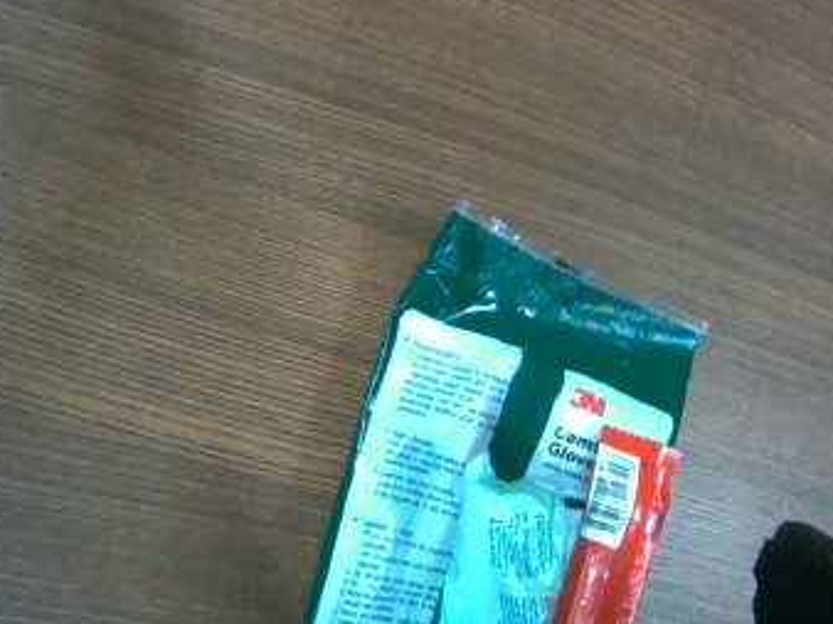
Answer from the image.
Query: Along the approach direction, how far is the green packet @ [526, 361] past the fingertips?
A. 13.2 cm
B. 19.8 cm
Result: B. 19.8 cm
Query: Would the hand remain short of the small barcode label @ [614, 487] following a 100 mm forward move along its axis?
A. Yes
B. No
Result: A. Yes
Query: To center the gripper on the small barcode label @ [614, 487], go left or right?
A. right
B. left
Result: A. right
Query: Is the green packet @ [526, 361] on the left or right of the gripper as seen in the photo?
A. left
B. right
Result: B. right
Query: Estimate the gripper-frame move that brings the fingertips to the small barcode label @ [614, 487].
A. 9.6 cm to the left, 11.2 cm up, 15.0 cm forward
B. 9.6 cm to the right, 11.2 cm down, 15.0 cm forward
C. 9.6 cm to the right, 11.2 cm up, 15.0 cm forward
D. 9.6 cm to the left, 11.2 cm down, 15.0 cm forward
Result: B. 9.6 cm to the right, 11.2 cm down, 15.0 cm forward
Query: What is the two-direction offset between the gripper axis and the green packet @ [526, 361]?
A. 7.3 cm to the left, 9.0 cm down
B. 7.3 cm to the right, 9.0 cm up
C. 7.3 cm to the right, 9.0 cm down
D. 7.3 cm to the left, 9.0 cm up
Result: C. 7.3 cm to the right, 9.0 cm down
